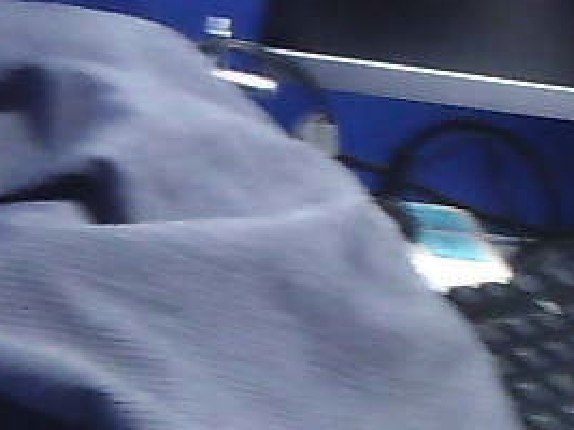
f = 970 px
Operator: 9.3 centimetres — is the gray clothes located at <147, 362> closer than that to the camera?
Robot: no
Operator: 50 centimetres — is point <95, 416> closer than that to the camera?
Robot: yes
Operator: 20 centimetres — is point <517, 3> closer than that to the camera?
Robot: no
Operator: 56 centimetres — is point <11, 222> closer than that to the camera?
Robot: yes
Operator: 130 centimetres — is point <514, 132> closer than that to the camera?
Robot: yes
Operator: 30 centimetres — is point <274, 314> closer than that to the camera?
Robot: yes
